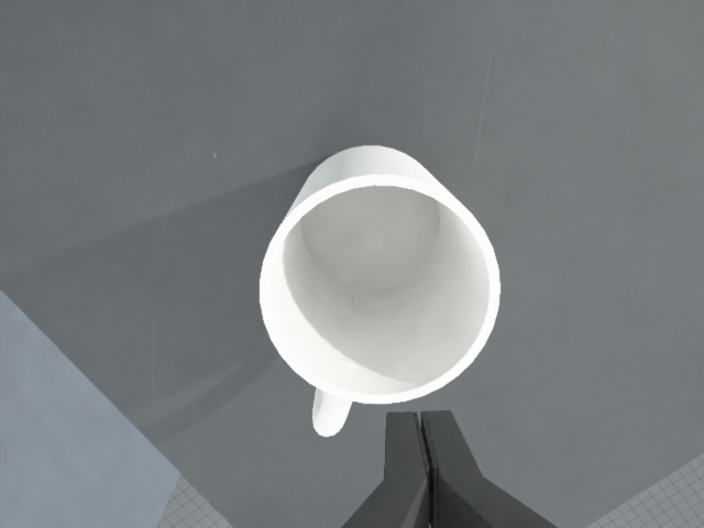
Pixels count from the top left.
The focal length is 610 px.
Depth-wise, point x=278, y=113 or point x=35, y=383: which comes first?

Point x=278, y=113

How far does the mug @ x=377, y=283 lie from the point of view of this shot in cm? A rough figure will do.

~30 cm

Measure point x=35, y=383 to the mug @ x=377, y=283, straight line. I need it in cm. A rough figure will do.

~68 cm

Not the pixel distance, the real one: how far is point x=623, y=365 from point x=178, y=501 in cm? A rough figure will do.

~92 cm

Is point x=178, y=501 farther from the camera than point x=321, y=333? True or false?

True

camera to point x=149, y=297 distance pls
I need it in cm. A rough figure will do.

~31 cm

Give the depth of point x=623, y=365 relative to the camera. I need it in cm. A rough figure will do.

~32 cm

